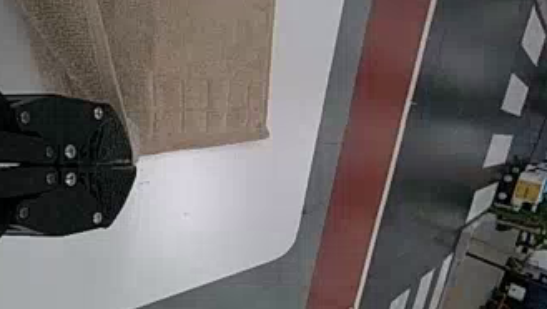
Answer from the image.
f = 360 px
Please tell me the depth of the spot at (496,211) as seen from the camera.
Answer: 7.67 meters.
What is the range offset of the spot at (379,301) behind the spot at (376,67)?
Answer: By about 1.33 meters.
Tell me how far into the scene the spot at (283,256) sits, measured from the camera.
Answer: It's about 2.11 meters away.
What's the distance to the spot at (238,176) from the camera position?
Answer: I'd estimate 0.43 meters.
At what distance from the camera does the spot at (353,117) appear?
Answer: It's 2.29 meters away.
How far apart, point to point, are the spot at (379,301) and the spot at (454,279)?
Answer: approx 3.52 meters
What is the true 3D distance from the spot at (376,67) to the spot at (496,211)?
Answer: Approximately 6.85 meters.
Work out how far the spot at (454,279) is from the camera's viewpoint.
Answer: Close to 6.43 meters.
